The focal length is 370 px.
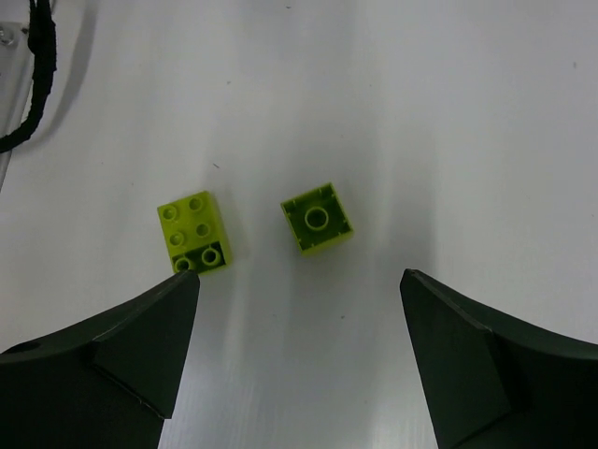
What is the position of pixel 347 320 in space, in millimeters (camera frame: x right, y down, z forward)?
(24, 53, 214)

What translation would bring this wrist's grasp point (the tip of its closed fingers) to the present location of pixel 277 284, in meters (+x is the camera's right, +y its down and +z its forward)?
(-0.014, 0.012, 0.071)

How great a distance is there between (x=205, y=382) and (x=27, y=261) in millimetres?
139

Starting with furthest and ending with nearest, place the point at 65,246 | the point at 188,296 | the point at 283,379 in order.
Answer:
the point at 65,246
the point at 283,379
the point at 188,296

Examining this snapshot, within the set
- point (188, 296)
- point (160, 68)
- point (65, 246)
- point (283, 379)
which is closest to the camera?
point (188, 296)

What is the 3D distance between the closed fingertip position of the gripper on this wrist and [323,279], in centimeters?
7.2

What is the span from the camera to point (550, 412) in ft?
0.202

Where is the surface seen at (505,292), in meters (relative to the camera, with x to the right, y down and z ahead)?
(0.116, 0.037, 0.212)

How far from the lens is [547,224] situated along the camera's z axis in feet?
0.717

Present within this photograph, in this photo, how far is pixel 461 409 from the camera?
9.5 centimetres

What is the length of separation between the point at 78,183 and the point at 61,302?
7.7 centimetres

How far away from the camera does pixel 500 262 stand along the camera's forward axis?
0.215 metres

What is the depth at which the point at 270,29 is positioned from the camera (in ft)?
0.846

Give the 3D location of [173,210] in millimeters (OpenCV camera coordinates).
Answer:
(-76, -11, 211)

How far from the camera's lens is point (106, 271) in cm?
22.8

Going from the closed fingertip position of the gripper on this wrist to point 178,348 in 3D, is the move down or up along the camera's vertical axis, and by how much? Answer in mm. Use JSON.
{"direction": "down", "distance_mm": 20}

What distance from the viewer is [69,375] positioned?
6.8 centimetres

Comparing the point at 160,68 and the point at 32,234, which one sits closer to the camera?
the point at 32,234

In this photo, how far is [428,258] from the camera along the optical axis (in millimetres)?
218

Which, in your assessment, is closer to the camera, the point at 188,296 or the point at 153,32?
the point at 188,296

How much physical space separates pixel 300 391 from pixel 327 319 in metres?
0.043

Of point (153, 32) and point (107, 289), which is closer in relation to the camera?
point (107, 289)

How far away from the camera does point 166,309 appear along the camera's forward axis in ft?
0.379

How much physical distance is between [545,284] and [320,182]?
14.5 centimetres

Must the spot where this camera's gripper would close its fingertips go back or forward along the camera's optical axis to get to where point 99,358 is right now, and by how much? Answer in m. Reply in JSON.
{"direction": "back", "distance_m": 0.071}

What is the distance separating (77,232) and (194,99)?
0.116 meters

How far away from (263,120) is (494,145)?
0.150 metres
